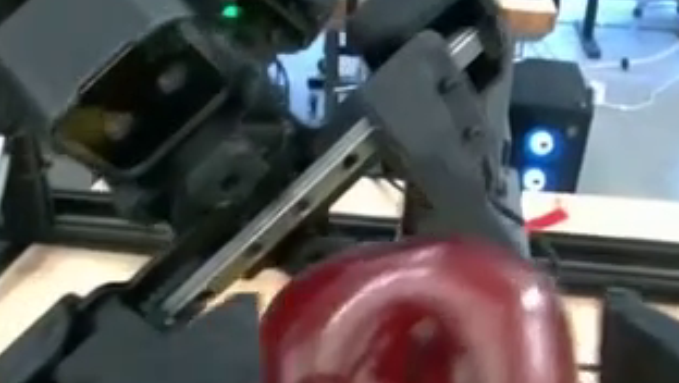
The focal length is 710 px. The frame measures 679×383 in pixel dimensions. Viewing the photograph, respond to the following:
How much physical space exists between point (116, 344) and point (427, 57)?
11.4 centimetres

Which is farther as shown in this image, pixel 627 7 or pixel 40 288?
pixel 627 7

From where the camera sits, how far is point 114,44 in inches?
6.76

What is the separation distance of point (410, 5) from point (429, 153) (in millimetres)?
42

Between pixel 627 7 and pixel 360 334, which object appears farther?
pixel 627 7

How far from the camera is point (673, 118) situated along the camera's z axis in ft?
10.03

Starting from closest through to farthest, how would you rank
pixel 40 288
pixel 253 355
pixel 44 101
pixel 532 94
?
pixel 253 355, pixel 44 101, pixel 40 288, pixel 532 94

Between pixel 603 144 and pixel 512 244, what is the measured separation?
112.12 inches

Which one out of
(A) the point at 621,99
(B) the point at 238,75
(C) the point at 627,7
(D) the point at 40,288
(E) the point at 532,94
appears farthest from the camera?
(C) the point at 627,7

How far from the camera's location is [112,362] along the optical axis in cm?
19.2

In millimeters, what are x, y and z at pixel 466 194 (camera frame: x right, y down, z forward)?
(33, 1, 183)

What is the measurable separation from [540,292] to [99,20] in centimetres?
12.1

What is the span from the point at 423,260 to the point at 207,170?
0.08 meters

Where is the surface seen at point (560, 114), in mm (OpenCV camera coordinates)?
(625, -217, 1980)

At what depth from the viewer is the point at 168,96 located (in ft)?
0.64

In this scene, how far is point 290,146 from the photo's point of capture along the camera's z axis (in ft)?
0.72

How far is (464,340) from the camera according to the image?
0.14 metres

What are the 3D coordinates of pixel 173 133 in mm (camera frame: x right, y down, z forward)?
(-47, -16, 206)

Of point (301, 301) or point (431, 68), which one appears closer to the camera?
point (301, 301)

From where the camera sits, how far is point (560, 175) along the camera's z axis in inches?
81.01

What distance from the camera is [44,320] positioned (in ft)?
0.66

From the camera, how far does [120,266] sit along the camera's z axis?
0.62 metres

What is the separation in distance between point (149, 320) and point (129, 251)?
458 mm
